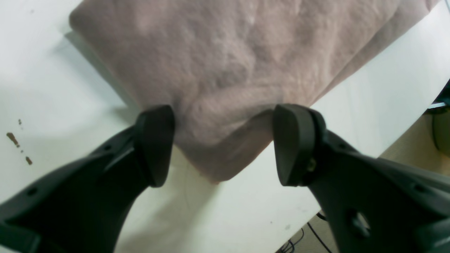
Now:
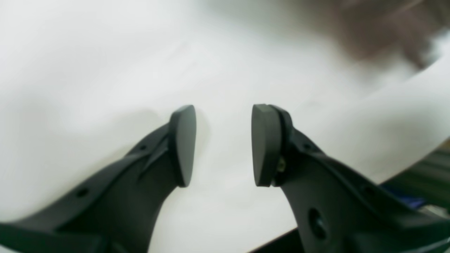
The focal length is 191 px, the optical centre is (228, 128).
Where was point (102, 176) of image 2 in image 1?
on the gripper
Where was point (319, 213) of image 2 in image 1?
on the gripper
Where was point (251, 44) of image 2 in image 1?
[113, 117]
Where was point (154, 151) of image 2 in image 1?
on the gripper
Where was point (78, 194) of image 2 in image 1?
on the gripper
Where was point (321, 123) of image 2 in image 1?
[224, 193]
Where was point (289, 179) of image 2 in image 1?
on the gripper
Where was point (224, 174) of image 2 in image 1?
out of view
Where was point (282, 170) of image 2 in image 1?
on the gripper
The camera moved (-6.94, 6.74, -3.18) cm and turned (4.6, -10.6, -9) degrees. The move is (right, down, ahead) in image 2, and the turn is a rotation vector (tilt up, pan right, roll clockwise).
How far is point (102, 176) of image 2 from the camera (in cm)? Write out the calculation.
In image 1: it moves with the camera, so can't triangulate
Estimated depth ≈ 6.4 cm
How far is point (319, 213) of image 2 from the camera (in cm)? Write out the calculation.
In image 1: it moves with the camera, so can't triangulate
Estimated depth ≈ 7.0 cm
